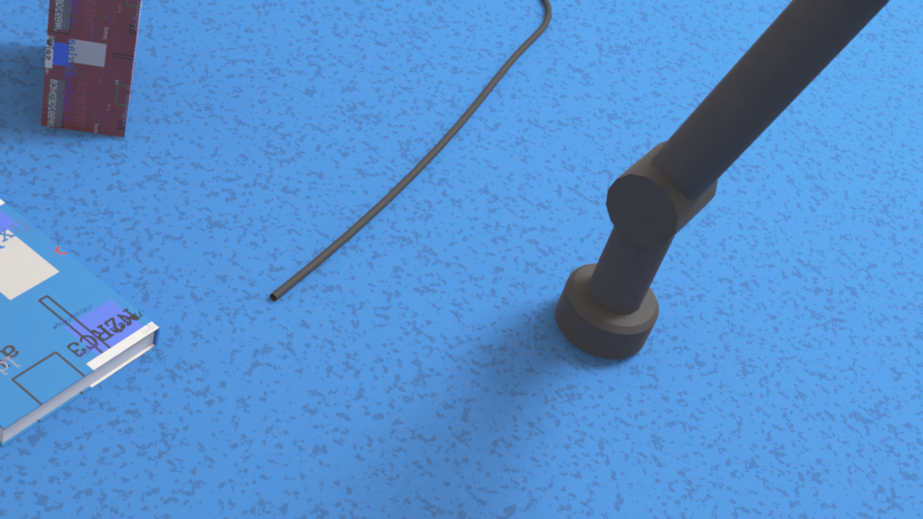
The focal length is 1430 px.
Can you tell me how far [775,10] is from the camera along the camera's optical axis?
1.436 m

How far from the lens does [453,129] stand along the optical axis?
1154 mm

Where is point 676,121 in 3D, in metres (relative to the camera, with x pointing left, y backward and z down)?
(-0.189, -1.253, -0.121)

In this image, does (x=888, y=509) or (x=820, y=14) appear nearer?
(x=820, y=14)

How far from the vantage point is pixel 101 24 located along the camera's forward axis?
0.985 metres

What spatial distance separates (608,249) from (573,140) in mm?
233

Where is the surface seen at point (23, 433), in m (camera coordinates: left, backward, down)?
(0.261, -0.850, 0.104)

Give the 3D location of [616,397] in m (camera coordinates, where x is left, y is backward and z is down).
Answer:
(-0.108, -0.995, 0.096)

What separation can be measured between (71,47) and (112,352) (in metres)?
0.240

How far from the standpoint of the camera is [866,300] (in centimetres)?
114.2

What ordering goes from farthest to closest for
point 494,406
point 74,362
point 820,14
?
point 494,406
point 74,362
point 820,14

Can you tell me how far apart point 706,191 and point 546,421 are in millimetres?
187

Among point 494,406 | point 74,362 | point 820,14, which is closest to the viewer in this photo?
point 820,14

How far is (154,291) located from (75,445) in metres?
0.139

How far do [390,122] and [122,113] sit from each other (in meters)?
0.220

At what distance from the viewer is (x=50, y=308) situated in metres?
0.901

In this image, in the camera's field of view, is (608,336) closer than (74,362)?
No

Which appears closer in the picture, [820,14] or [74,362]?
[820,14]

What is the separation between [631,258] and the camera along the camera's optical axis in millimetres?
968

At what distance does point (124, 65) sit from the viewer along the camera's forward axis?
3.318ft

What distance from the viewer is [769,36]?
0.837 metres

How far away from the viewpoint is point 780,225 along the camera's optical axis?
3.882 ft

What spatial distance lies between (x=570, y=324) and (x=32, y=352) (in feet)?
1.202
